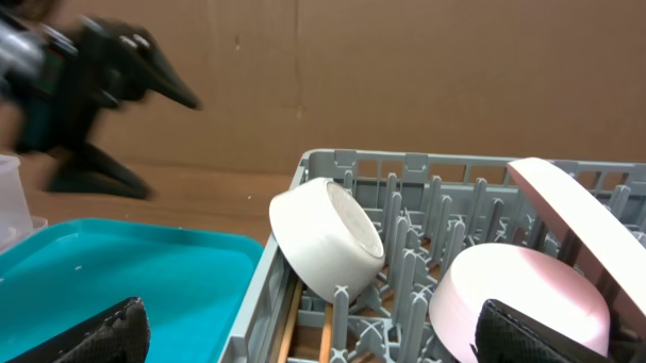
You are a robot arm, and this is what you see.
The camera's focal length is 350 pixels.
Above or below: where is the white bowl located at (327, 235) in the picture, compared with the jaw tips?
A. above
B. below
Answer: A.
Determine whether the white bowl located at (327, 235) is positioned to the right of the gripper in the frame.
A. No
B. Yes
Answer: B.
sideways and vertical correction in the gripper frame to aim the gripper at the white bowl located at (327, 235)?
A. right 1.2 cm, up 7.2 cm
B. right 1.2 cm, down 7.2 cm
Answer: B.
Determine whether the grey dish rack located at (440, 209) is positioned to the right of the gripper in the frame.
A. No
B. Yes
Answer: B.
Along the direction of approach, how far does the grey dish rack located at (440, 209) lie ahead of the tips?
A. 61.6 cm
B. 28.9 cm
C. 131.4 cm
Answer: B.
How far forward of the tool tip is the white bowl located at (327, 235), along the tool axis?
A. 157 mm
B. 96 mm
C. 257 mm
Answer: A.
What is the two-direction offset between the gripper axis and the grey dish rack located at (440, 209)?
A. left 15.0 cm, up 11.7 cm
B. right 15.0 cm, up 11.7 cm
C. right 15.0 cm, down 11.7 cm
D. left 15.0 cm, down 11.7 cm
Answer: C.
